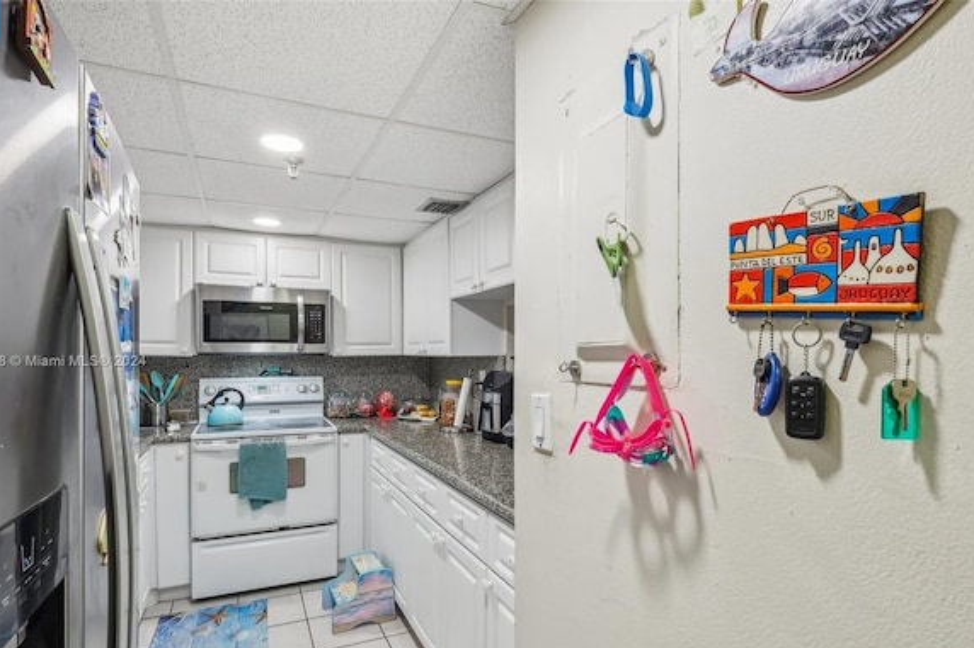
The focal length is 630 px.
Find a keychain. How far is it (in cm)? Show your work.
Pixel: (806, 393)
Opposite edges: (804, 437), (806, 317)
Size in the image = √((806 - 804)² + (437 - 317)²) = 120 px
Real size ≈ 15.0 cm
Distance from the camera = focal length × real size / size in the image = 630 × 15.0 / 120 = 78.8 cm
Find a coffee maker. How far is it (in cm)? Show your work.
Pixel: (496, 405)
Opposite edges: (492, 441), (498, 369)
Size in the image = √((498 - 492)² + (441 - 369)²) = 72 px
Real size ≈ 28.0 cm
Distance from the camera = focal length × real size / size in the image = 630 × 28.0 / 72 = 245.0 cm
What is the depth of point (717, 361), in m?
0.90
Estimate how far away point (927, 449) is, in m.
0.71
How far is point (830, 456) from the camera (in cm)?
78.2
